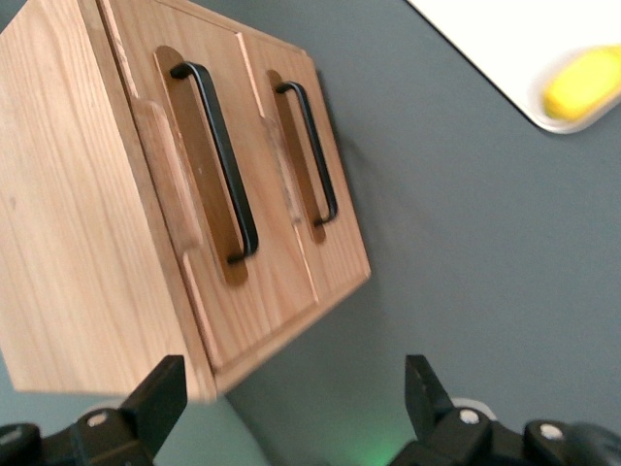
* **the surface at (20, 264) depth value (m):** 0.348
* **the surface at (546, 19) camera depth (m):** 0.389
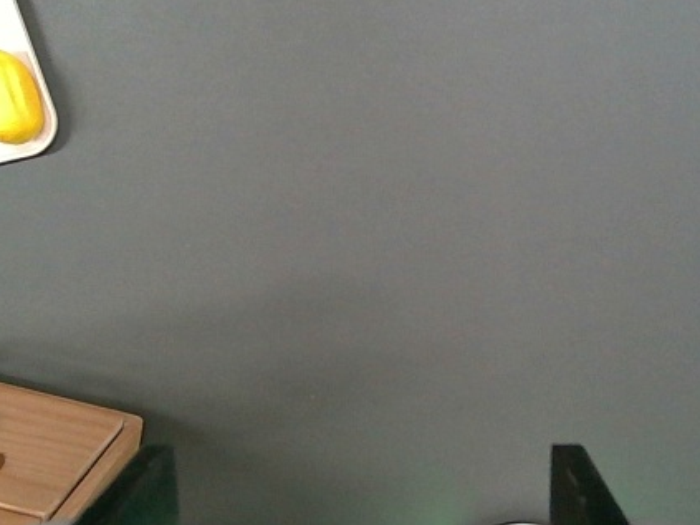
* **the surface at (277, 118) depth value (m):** 0.588
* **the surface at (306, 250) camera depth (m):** 0.626
